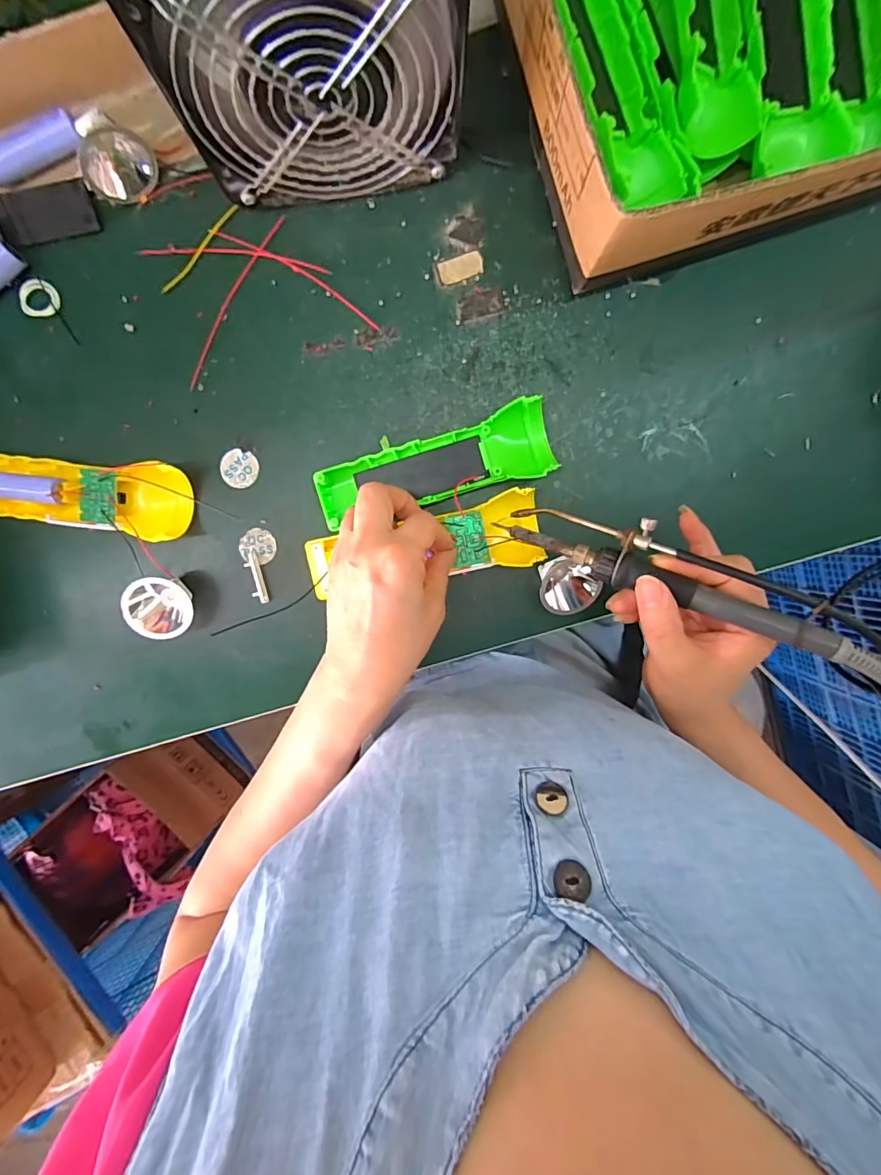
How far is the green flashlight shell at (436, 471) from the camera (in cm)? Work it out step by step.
Edges: (315, 492), (547, 432)
Physical size ≈ 16.6 cm
Size in pixels = √((547 − 315)² + (492 − 432)²) = 240 px
Focal length ≈ 470 px
Depth = focal length × physical size ÷ size in pixels = 470 × 16.6 ÷ 240 = 32.5 cm
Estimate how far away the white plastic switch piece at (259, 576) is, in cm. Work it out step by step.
Edges: (249, 548), (264, 604)
Physical size ≈ 4.3 cm
Size in pixels = √((264 − 249)² + (604 − 548)²) = 58 px
Depth = focal length × physical size ÷ size in pixels = 470 × 4.3 ÷ 58 = 34.8 cm
